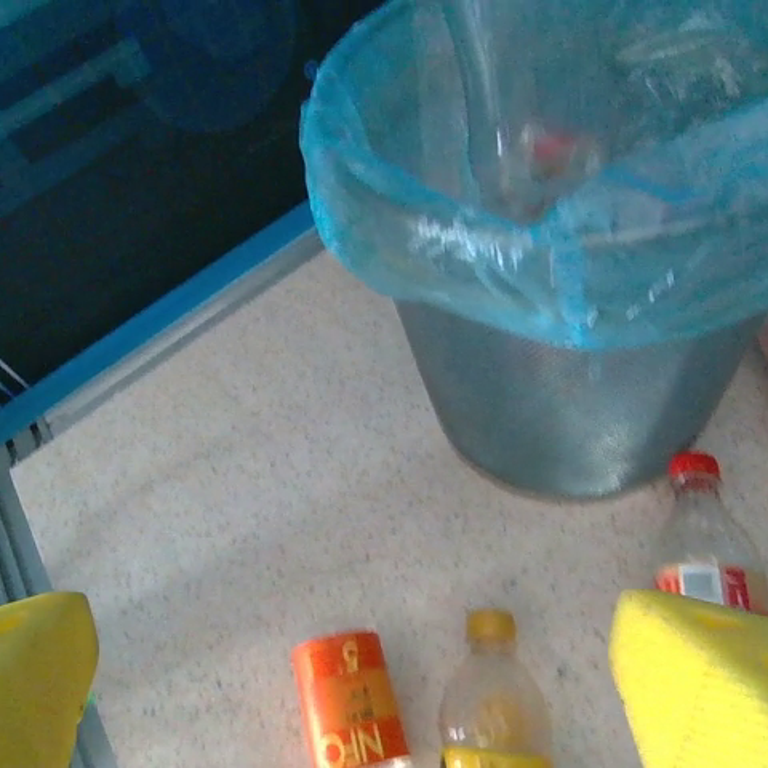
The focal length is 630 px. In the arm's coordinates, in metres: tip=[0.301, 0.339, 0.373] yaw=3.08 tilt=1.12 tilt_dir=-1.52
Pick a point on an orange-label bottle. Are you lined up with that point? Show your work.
Orange-label bottle: pixel (348, 703)
Spot straight below the gripper: below the picture
Offset right in the picture ≈ -0.072 m
Offset up in the picture ≈ 0.048 m
Picture right, in the arm's axes = (cos(yaw), sin(yaw)) = (cos(3.08), sin(3.08)) = (-0.998, 0.062)
Picture up, in the arm's axes = (-sin(yaw), cos(yaw)) = (-0.062, -0.998)
Move = offset right · picture right + offset up · picture up = -0.072 · (-0.998, 0.062) + 0.048 · (-0.062, -0.998) = (0.069, -0.052) m
Target = tip + move = (0.301, 0.339) + (0.069, -0.052) = (0.370, 0.287) m
Distance to move = √(0.069² + (-0.052)²) = 0.086 m
Lined up (within 0.02 m)? 0.086 ≥ 0.02, so no
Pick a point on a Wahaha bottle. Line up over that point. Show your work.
Wahaha bottle: pixel (708, 559)
Spot straight below the gripper: below the picture
Offset right in the picture ≈ 0.144 m
Offset up in the picture ≈ 0.112 m
Picture right, in the arm's axes = (cos(yaw), sin(yaw)) = (cos(3.08), sin(3.08)) = (-0.998, 0.062)
Picture up, in the arm's axes = (-sin(yaw), cos(yaw)) = (-0.062, -0.998)
Move = offset right · picture right + offset up · picture up = 0.144 · (-0.998, 0.062) + 0.112 · (-0.062, -0.998) = (-0.151, -0.103) m
Target = tip + move = (0.301, 0.339) + (-0.151, -0.103) = (0.150, 0.236) m
Distance to move = √((-0.151)² + (-0.103)²) = 0.183 m
Already lined up (within 0.02 m)? 0.183 ≥ 0.02, so no
